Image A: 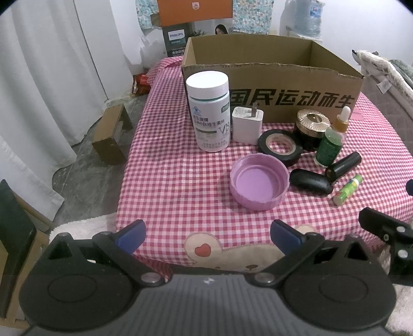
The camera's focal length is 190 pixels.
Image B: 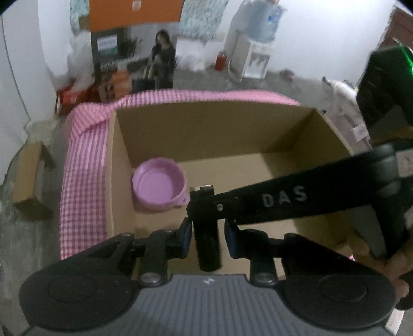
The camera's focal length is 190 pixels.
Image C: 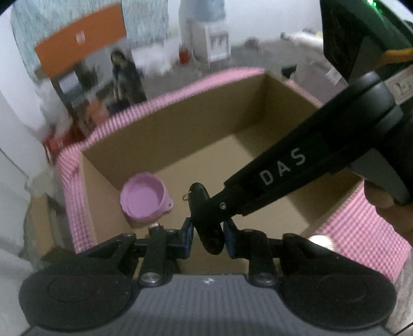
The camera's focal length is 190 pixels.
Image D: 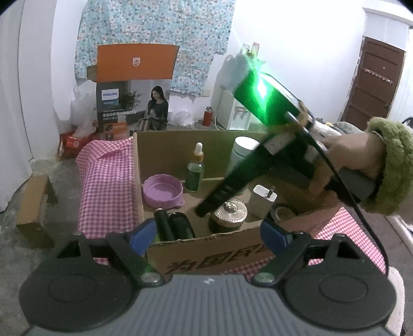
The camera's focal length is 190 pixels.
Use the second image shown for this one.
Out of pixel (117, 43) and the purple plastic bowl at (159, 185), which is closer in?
The purple plastic bowl at (159, 185) is closest.
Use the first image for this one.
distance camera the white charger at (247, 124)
Somewhere near 258 millimeters.
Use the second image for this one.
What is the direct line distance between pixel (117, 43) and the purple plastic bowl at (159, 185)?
Around 852 millimeters.
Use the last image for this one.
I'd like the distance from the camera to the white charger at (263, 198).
Maybe 324 millimeters.
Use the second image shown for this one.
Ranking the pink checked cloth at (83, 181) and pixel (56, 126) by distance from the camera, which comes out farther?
pixel (56, 126)
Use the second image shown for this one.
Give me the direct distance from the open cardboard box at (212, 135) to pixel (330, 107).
Approximately 646 millimeters.
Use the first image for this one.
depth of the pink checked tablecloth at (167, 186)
About 254 millimeters from the camera.
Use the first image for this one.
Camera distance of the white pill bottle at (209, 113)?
Close to 227 millimeters.
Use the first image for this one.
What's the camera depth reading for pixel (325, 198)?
Somewhere near 222 millimeters.
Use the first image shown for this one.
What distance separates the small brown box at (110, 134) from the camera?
797 millimeters.
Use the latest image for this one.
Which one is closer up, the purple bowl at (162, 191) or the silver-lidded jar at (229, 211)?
That would be the silver-lidded jar.
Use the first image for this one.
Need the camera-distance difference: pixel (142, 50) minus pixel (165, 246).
Pixel (142, 50) sits 1139 millimeters further back.
